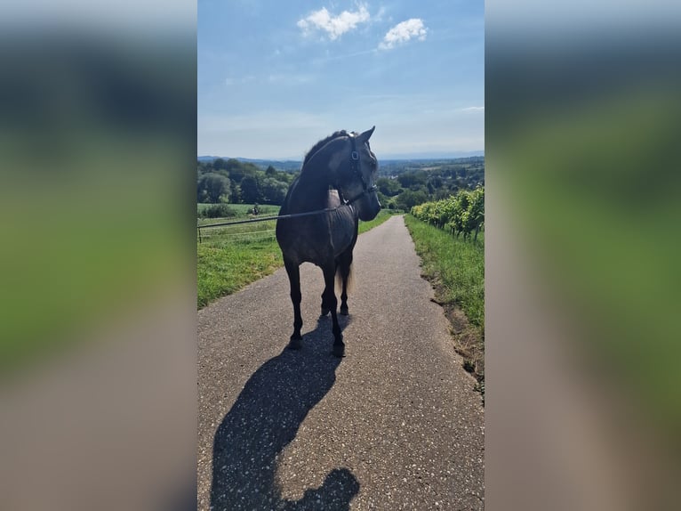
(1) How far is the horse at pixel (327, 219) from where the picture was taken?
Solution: 3.11 m
